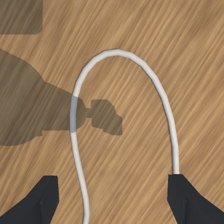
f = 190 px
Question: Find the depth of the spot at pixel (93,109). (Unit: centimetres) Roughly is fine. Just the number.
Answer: 21

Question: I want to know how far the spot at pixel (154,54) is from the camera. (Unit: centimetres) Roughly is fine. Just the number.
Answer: 21

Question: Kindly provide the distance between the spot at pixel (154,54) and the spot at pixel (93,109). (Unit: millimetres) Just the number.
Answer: 93

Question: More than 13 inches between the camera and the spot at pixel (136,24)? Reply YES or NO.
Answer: NO

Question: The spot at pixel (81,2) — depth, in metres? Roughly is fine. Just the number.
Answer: 0.20

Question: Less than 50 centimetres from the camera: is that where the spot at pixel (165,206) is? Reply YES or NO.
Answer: YES

